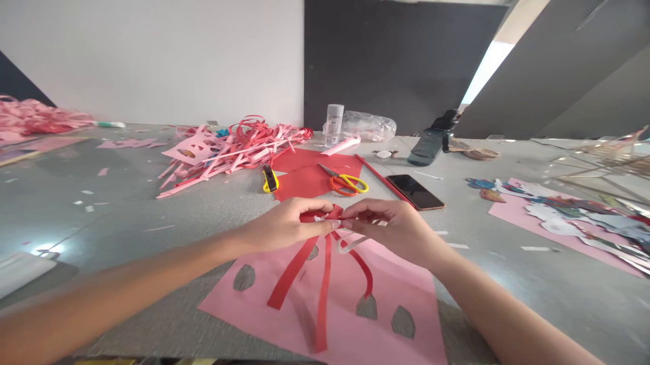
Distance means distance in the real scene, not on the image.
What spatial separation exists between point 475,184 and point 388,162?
27.1 cm

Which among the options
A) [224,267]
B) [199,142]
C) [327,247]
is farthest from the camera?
[199,142]

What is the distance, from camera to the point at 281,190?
1.358ft

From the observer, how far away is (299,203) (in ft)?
0.71

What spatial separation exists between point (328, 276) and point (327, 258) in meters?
0.03

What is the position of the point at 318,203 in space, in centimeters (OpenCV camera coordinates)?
(-0.7, 3.9, 22.8)

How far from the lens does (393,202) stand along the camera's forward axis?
20.1 centimetres

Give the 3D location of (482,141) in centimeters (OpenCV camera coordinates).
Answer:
(85.4, -29.2, 85.3)

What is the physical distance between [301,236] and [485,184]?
0.62 metres

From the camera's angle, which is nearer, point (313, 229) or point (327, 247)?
point (313, 229)

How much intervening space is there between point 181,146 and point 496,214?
925 millimetres

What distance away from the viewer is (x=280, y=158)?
554 mm

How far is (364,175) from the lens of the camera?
501 mm

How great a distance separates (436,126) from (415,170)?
18.5 centimetres

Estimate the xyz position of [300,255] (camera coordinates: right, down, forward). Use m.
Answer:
(-0.027, 0.115, 0.190)

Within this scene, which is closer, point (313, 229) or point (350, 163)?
point (313, 229)

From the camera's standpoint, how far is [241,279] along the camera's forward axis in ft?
0.78

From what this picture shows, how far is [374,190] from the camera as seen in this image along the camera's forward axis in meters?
0.44

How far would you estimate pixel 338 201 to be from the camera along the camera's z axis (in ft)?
1.29

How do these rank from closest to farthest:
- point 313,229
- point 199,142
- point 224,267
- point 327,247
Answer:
point 313,229 < point 327,247 < point 224,267 < point 199,142

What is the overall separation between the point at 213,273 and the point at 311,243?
0.18 meters

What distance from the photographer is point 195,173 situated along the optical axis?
1.531 feet

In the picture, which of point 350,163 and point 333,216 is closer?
point 333,216
